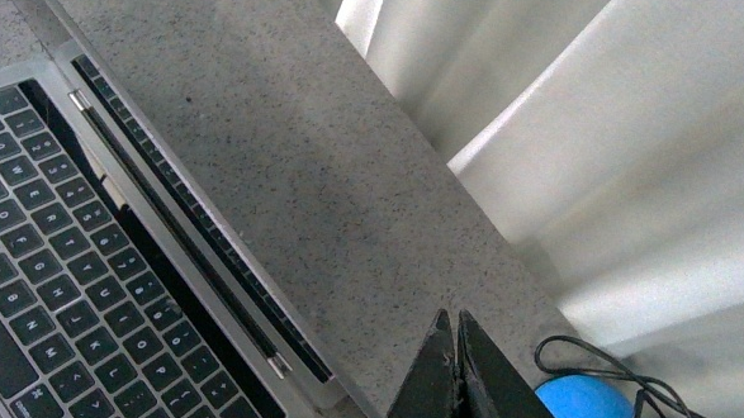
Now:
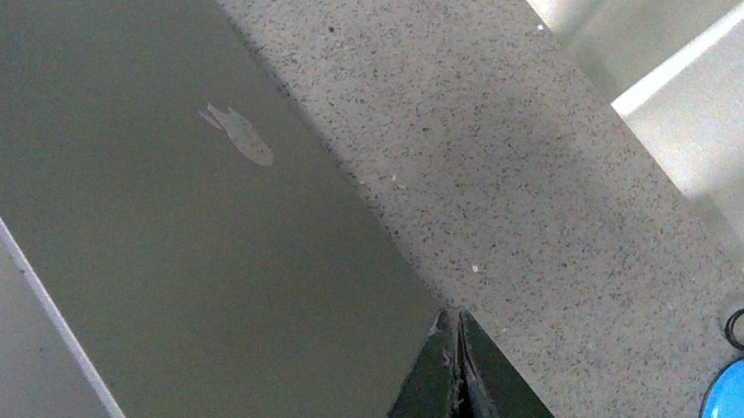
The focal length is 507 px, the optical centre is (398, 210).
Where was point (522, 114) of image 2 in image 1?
[365, 174]
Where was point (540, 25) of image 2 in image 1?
[386, 95]
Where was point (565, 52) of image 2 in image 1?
[408, 118]
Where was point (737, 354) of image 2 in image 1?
[545, 376]
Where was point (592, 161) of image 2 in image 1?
[426, 214]
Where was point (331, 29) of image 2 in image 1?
[188, 99]
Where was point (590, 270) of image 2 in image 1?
[419, 310]
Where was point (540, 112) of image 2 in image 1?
[381, 171]
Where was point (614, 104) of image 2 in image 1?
[449, 163]
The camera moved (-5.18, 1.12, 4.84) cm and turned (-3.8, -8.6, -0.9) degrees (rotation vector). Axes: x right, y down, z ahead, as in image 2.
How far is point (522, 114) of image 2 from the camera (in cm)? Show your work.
Match in image 1: (365, 174)
Lens distortion: small
Without the rotation = (365, 174) rotated by (3.8, 8.6, 0.9) degrees = (442, 140)
Shift in x = 442 - 522 = -80 px
Pixels from centre = 442 - 398 = 44 px
Depth = (focal length × move right - pixels from centre × move ahead) / shift = (507 × (-5.18) - 44 × 4.84) / (-80) = (-2626.26 - 212.96) / (-80) = -2839.22 / (-80) = 35.5 cm
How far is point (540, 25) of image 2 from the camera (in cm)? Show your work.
Match in image 1: (386, 95)
Lens distortion: small
Without the rotation = (386, 95) rotated by (3.8, 8.6, 0.9) degrees = (465, 58)
Shift in x = 465 - 540 = -75 px
Pixels from centre = 465 - 398 = 67 px
Depth = (focal length × move right - pixels from centre × move ahead) / shift = (507 × (-5.18) - 67 × 4.84) / (-75) = (-2626.26 - 324.28) / (-75) = -2950.54 / (-75) = 39.3 cm
